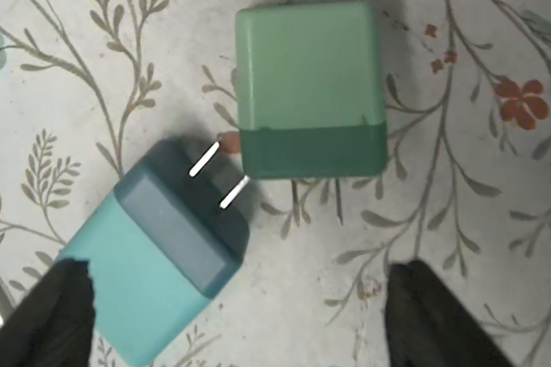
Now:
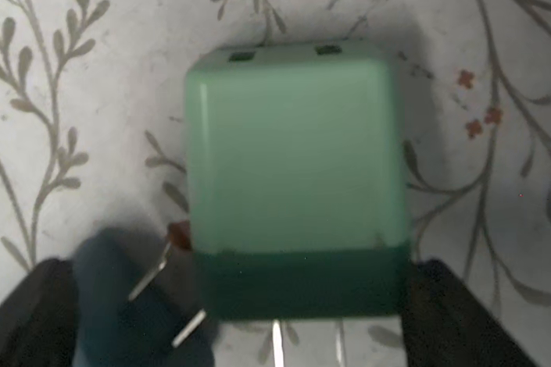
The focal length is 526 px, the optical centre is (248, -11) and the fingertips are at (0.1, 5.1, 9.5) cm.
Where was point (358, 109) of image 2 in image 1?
[352, 34]
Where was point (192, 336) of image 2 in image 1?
[235, 200]
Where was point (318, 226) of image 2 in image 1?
[323, 113]
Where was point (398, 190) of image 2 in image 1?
[378, 91]
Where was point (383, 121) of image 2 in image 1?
[368, 43]
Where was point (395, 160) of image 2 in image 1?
[376, 71]
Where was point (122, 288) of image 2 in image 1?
[185, 170]
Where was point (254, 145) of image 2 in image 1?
[282, 58]
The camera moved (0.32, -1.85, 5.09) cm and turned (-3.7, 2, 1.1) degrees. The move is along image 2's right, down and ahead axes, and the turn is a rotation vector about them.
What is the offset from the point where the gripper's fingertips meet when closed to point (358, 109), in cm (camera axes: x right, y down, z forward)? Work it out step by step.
Same point in image 1: (352, 34)
Lens distortion: small
Corrected for the turn = (352, 34) rotated by (3.7, -2, -1.1) degrees = (333, -2)
Parallax in y = -2 - 109 = -111 px
Pixels from centre = -2 - (-11) = 9 px
Depth = (focal length * move down - pixels from centre * move ahead) / parallax = (526 * (-1.85) - 9 * 5.09) / (-111) = (-973.1 - 45.81) / (-111) = -1018.91 / (-111) = 9.2 cm
Right of the camera = (x - centre x) * depth / focal length = (358 - 248) * 9.2 / 526 = 1.9 cm
Down from the camera = (y - centre y) * depth / focal length = (109 - (-11)) * 9.2 / 526 = 2.1 cm
From the fingertips = (right, down, depth) - fingertips = (1.9, 2.1, 9.2) - (0.1, 5.1, 9.5) = (1.8, -3.0, -0.3) cm
Between the fingers? no
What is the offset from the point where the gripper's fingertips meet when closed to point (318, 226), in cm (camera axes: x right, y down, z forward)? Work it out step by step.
Same point in image 1: (323, 113)
Lens distortion: small
Corrected for the turn = (323, 113) rotated by (3.7, -2, -1.1) degrees = (306, 76)
Parallax in y = 76 - 226 = -150 px
Pixels from centre = 76 - (-11) = 87 px
Depth = (focal length * move down - pixels from centre * move ahead) / parallax = (526 * (-1.85) - 87 * 5.09) / (-150) = (-973.1 - 442.83) / (-150) = -1415.93 / (-150) = 9.4 cm
Right of the camera ~ 1.3 cm
Down from the camera ~ 4.0 cm
From the fingertips = (right, down, depth) - fingertips = (1.3, 4.0, 9.4) - (0.1, 5.1, 9.5) = (1.2, -1.1, -0.1) cm
Between the fingers? yes
